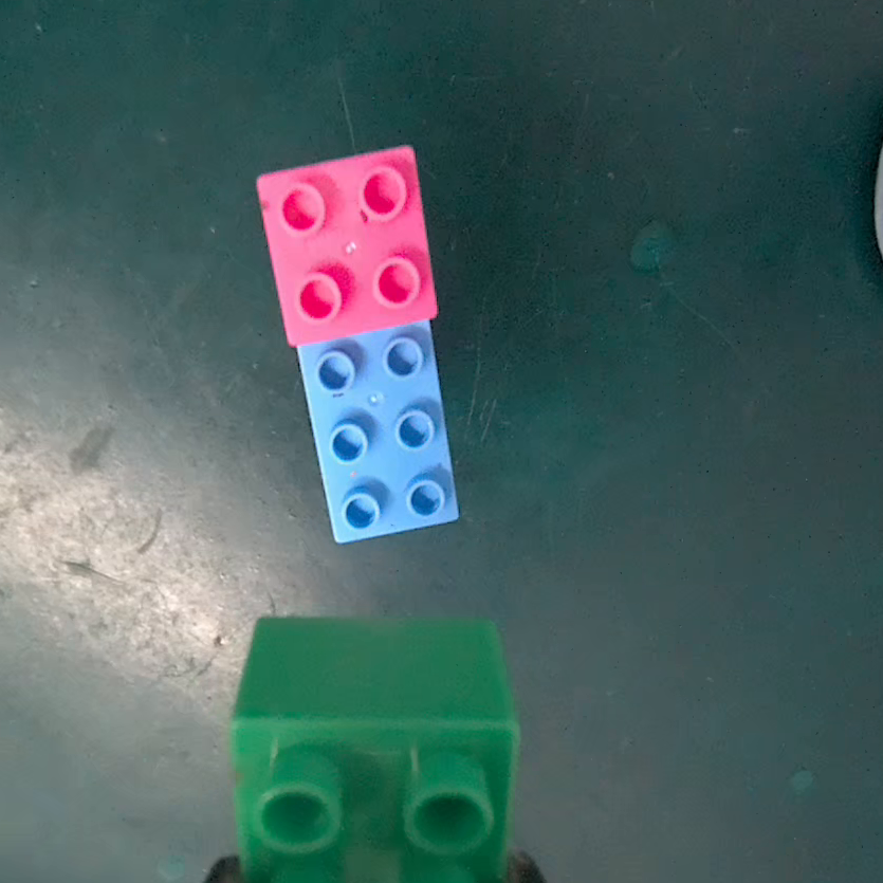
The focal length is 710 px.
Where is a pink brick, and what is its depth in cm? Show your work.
Position in the image: (341, 210)
Edge pixels: (272, 262), (425, 232)
Apparent span = √((425 - 272)² + (262 - 232)²) = 156 px
Actual span ≈ 3.3 cm
Depth = focal length · actual span / apparent span = 710 · 3.3 / 156 = 15.0 cm
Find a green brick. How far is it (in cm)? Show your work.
Position in the image: (375, 735)
Edge pixels: (244, 871), (504, 874)
Apparent span = √((504 - 244)² + (874 - 871)²) = 260 px
Actual span ≈ 3.1 cm
Depth = focal length · actual span / apparent span = 710 · 3.1 / 260 = 8.5 cm
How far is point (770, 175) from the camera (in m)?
0.241
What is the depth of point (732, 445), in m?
0.261
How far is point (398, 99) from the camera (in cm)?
23.3
